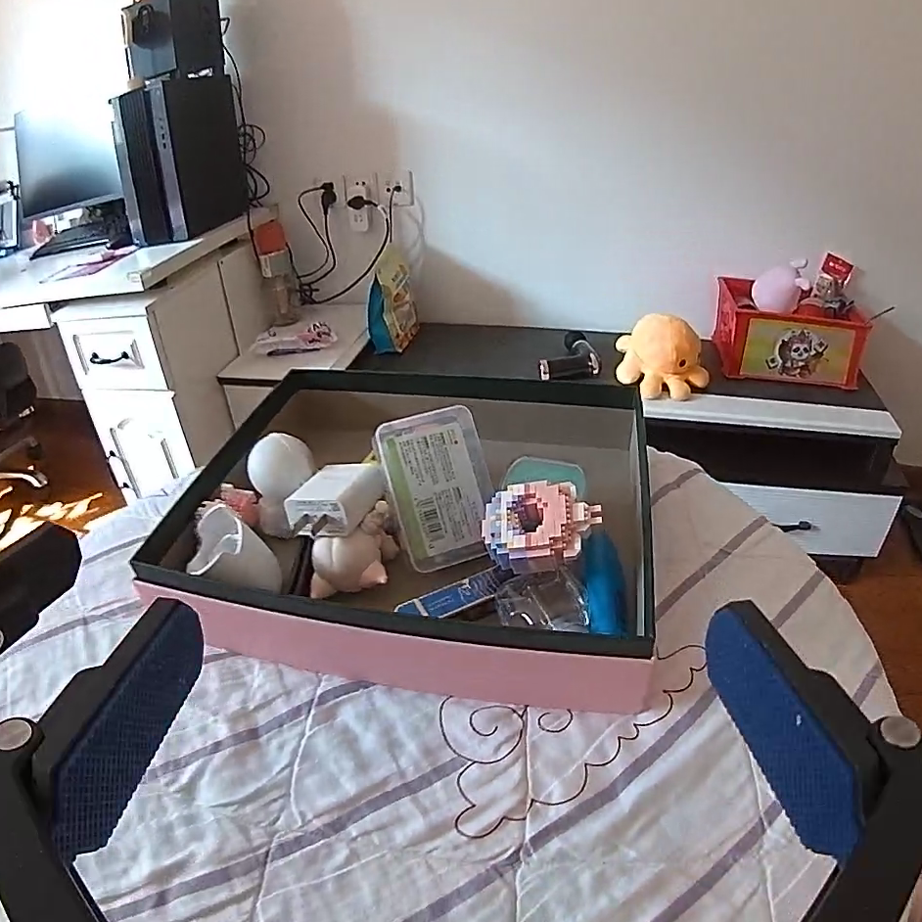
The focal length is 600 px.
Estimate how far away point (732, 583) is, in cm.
33.0
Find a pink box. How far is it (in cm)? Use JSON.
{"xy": [421, 657], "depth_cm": 27.4}
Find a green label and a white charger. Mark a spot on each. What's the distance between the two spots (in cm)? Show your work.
Green label: pixel (437, 484), depth ~ 34.0 cm
White charger: pixel (331, 497), depth ~ 32.4 cm
Difference in the image plane ~ 5.8 cm
Depth difference = 34.0 - 32.4 = 1.6 cm
Distance = sqrt(difference in the image plane**2 + depth difference**2) = sqrt(5.8**2 + 1.6**2) = 6.0 cm
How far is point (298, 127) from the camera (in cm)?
132.4
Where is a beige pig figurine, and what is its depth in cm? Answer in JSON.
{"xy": [354, 553], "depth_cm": 33.1}
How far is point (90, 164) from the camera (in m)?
1.320
